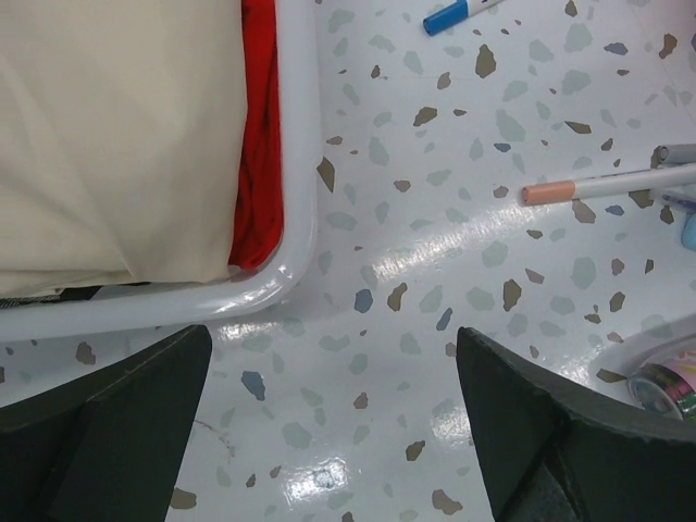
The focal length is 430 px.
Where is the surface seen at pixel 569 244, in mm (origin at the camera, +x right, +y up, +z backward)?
(141, 13, -278)

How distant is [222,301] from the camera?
0.174 meters

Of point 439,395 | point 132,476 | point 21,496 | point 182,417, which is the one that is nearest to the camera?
point 21,496

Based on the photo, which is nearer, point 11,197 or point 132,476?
point 132,476

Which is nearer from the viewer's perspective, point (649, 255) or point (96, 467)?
point (96, 467)

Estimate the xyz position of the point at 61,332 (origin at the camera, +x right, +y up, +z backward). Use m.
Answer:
(-0.122, -0.028, -0.174)

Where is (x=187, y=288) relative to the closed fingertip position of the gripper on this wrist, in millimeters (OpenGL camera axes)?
(-64, 14, -33)

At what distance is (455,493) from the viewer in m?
0.261

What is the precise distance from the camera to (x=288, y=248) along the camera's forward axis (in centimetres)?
18.0

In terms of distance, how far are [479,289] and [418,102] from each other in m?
0.136

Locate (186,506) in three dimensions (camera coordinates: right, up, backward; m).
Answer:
(-0.107, -0.154, -0.267)

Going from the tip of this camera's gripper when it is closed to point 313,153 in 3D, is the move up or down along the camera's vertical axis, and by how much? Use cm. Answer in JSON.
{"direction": "up", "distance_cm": 7.2}

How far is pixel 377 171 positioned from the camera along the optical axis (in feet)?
0.950

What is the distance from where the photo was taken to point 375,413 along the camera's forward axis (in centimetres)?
26.9

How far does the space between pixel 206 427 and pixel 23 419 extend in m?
0.221

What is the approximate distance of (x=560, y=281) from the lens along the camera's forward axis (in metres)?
0.275

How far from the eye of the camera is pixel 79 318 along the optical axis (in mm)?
173

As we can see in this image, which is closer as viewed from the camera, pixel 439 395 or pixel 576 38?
pixel 439 395

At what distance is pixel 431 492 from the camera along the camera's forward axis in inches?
10.31

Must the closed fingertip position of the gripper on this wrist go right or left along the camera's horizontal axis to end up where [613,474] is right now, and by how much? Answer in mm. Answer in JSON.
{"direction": "right", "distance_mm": 45}

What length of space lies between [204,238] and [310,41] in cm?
10.1

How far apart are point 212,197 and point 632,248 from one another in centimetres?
26.2

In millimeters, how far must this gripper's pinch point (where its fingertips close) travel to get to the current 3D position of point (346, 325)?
130

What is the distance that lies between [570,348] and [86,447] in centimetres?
26.9

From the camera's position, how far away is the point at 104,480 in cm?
8.5

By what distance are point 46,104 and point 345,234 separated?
0.174 meters

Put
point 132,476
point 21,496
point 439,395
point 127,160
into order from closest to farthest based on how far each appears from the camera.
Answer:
point 21,496 < point 132,476 < point 127,160 < point 439,395
